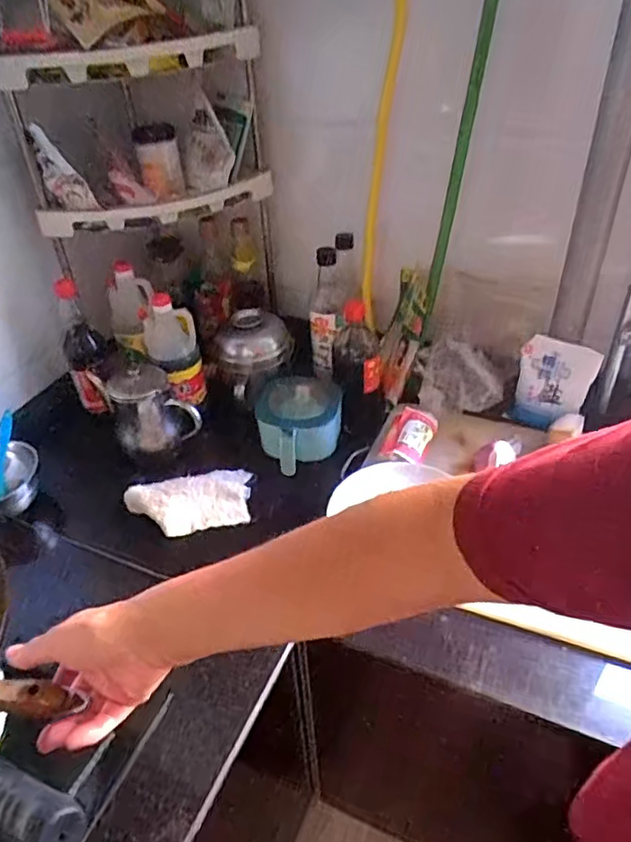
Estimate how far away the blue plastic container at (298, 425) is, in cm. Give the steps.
Opposite edges: (291, 375), (291, 476)
True span ≈ 15.8 cm
Span in the image = 476 − 375 = 101 px
Focal length ≈ 600 px
Depth = focal length × true span / span in the image = 600 × 15.8 / 101 = 93.9 cm
